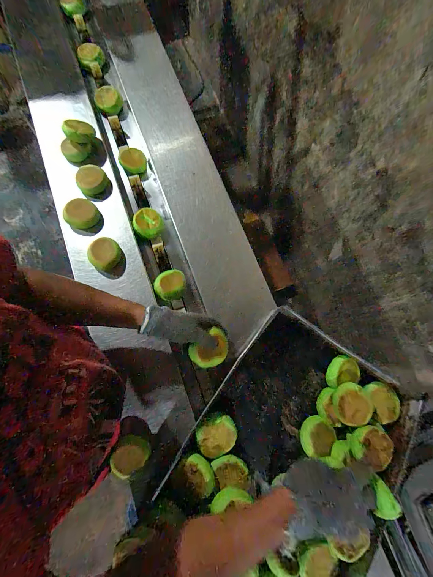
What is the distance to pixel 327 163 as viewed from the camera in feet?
3.424

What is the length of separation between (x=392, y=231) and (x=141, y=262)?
829mm

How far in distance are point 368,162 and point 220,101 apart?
102.8cm

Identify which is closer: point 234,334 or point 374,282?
point 234,334

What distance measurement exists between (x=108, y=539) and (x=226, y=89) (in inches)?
65.16

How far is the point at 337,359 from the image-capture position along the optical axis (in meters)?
0.561

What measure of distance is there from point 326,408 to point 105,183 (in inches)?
29.02

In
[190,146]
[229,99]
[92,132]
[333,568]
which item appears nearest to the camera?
[333,568]

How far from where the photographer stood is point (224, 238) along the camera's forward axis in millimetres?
648

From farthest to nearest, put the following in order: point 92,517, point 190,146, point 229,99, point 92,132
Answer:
1. point 229,99
2. point 190,146
3. point 92,132
4. point 92,517

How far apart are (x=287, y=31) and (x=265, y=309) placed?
1088 millimetres

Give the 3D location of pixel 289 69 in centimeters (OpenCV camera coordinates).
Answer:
(28.5, -88.2, 101.5)

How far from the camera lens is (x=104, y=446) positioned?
38.0cm

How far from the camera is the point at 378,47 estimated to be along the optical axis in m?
0.748

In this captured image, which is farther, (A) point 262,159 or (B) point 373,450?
(A) point 262,159

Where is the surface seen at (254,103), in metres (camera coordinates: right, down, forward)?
(0.172, -0.896, 1.205)

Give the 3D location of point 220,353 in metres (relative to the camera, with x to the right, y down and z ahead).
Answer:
(0.004, 0.132, 0.502)

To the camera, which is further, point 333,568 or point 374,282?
point 374,282

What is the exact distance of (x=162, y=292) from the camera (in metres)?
0.604

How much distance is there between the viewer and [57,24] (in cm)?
74.6

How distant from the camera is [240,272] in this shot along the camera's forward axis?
631 millimetres

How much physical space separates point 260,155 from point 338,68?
1.599 feet

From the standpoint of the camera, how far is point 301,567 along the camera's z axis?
45.3cm
